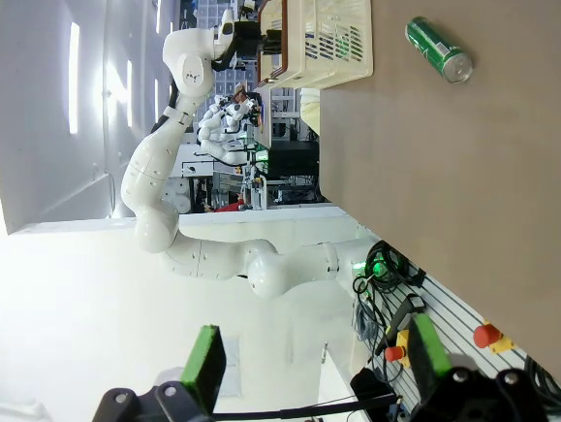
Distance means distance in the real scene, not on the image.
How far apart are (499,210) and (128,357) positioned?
1966mm

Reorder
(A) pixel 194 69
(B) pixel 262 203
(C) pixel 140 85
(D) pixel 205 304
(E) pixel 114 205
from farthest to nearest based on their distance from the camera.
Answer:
(C) pixel 140 85 > (E) pixel 114 205 > (B) pixel 262 203 > (D) pixel 205 304 > (A) pixel 194 69

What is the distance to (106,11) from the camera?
255.7 cm

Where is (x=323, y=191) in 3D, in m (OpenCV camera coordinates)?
(0.139, -0.063, 1.135)

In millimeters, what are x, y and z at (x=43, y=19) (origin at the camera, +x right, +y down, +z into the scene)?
(-1587, -1272, 1694)

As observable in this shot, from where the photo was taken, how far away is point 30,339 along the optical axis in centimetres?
164.2

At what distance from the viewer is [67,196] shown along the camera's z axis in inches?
91.67

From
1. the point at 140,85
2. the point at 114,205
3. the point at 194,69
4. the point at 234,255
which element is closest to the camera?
the point at 194,69

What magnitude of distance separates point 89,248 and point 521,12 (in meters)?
1.90

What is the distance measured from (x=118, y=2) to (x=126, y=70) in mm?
747

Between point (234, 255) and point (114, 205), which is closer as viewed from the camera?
point (234, 255)

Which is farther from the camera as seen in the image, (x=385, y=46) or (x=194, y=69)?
(x=194, y=69)

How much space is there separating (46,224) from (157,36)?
333.4cm

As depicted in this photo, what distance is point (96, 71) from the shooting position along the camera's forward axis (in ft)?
8.59

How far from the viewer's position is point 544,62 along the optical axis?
0.947 feet

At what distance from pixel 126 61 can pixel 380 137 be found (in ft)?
11.18

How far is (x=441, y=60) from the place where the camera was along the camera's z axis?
0.41 m

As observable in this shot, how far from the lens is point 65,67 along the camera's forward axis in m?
2.11

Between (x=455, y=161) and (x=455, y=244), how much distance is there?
0.420ft

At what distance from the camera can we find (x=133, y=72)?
3454 mm

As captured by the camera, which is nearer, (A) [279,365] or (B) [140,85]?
(A) [279,365]

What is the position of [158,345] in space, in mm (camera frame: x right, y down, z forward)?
(-680, 744, 1765)

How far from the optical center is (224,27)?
740 mm
